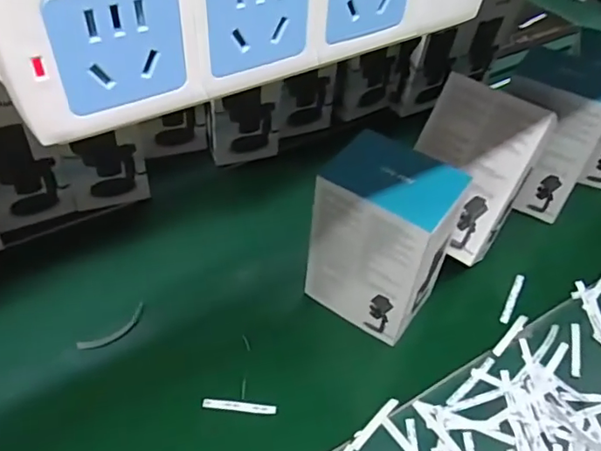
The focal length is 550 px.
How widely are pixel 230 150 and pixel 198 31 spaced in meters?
0.805

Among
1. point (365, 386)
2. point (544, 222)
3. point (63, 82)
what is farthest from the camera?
point (544, 222)

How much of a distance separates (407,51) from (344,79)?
0.414 feet

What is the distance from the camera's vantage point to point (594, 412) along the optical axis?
2.260 feet

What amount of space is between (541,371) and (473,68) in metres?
0.623

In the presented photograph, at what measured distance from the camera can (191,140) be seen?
97.3cm

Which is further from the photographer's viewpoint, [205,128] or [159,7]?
[205,128]

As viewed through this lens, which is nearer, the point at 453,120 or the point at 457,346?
the point at 453,120

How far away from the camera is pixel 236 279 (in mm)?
832

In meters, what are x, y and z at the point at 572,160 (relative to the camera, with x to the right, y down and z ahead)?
(0.413, -0.099, 0.841)

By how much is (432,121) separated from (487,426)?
16.14 inches

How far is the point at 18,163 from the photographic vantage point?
77.3cm

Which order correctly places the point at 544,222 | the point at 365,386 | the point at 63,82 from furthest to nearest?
1. the point at 544,222
2. the point at 365,386
3. the point at 63,82

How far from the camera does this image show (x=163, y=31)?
0.151 m

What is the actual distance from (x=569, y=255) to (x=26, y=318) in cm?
97.6

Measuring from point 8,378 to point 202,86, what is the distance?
99.8cm

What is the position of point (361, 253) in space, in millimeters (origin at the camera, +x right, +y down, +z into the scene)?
(74, 35, 674)

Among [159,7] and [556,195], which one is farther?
[556,195]

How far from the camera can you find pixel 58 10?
0.132 metres

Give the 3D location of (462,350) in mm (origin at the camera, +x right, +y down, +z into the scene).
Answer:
(265, 205, 905)

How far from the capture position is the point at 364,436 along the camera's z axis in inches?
25.74

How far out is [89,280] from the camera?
102.5 cm

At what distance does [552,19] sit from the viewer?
4.517 ft
